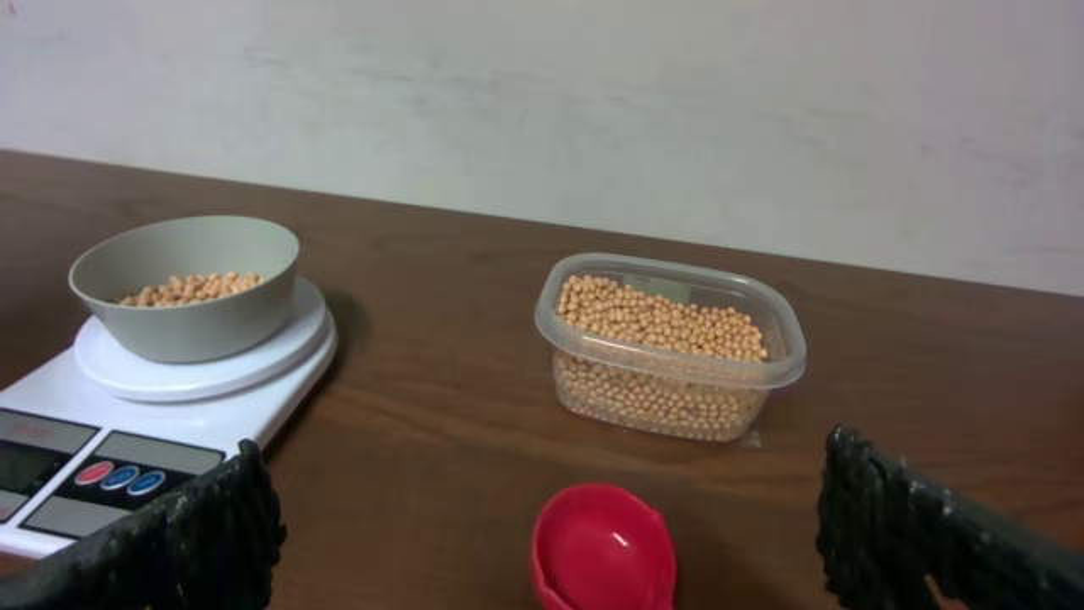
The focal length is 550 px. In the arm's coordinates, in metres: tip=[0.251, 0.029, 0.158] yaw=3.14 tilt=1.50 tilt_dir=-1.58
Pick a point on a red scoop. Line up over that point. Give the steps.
Red scoop: at (603, 565)
Where the gripper would land: below the image
Error right in the image: about 0.042 m
Error up in the image: about 0.104 m
Image right, in the arm's axes = (cos(yaw), sin(yaw)) = (cos(3.14), sin(3.14)) = (-1.000, 0.002)
Image up, in the arm's axes = (-sin(yaw), cos(yaw)) = (-0.002, -1.000)
Move = error right * image right + error up * image up = 0.042 * (-1.000, 0.002) + 0.104 * (-0.002, -1.000) = (-0.042, -0.104) m
Target = tip + move = (0.251, 0.029) + (-0.042, -0.104) = (0.209, -0.075) m
Length of the move = sqrt((-0.042)^2 + (-0.104)^2) = 0.112 m
Lined up before moving (within 0.02 m)? 0.112 >= 0.02, so no
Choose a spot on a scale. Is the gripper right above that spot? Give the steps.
Scale: at (122, 424)
Where the gripper would land: below the image
Error right in the image: about -0.215 m
Error up in the image: about 0.158 m
Image right, in the arm's axes = (cos(yaw), sin(yaw)) = (cos(3.14), sin(3.14)) = (-1.000, 0.002)
Image up, in the arm's axes = (-sin(yaw), cos(yaw)) = (-0.002, -1.000)
Move = error right * image right + error up * image up = -0.215 * (-1.000, 0.002) + 0.158 * (-0.002, -1.000) = (0.215, -0.158) m
Target = tip + move = (0.251, 0.029) + (0.215, -0.158) = (0.466, -0.129) m
Length of the move = sqrt(0.215^2 + (-0.158)^2) = 0.267 m
Lined up (within 0.02 m)? 0.267 >= 0.02, so no
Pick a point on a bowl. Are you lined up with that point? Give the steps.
Bowl: at (205, 244)
Where the gripper would land: below the image
Error right in the image: about -0.223 m
Error up in the image: about 0.281 m
Image right, in the arm's axes = (cos(yaw), sin(yaw)) = (cos(3.14), sin(3.14)) = (-1.000, 0.002)
Image up, in the arm's axes = (-sin(yaw), cos(yaw)) = (-0.002, -1.000)
Move = error right * image right + error up * image up = -0.223 * (-1.000, 0.002) + 0.281 * (-0.002, -1.000) = (0.222, -0.281) m
Target = tip + move = (0.251, 0.029) + (0.222, -0.281) = (0.473, -0.252) m
Length of the move = sqrt(0.222^2 + (-0.281)^2) = 0.358 m
Lined up (within 0.02 m)? 0.358 >= 0.02, so no
